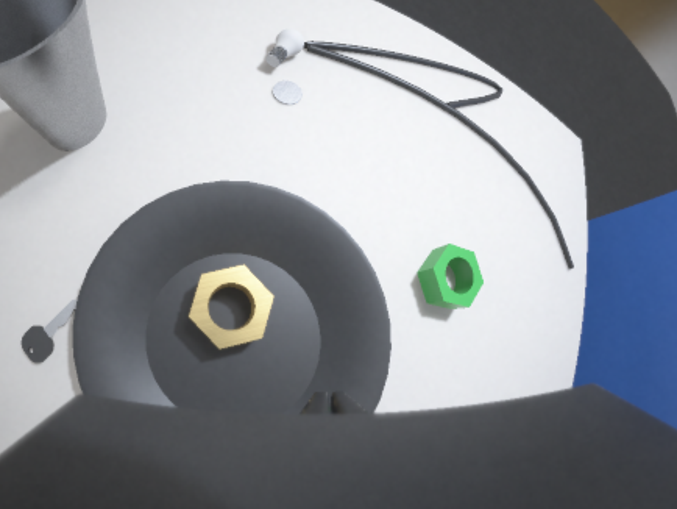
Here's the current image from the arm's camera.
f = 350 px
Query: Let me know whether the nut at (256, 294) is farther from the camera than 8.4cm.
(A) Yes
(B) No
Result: A
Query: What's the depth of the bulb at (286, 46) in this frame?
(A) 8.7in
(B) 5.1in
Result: A
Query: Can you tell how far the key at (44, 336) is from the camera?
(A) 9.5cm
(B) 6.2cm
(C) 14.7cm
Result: C
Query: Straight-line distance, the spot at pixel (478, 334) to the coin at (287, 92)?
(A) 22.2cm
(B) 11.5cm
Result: A
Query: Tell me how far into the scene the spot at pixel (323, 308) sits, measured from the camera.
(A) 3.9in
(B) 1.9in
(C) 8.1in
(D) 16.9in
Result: C
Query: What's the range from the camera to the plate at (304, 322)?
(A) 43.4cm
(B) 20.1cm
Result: B
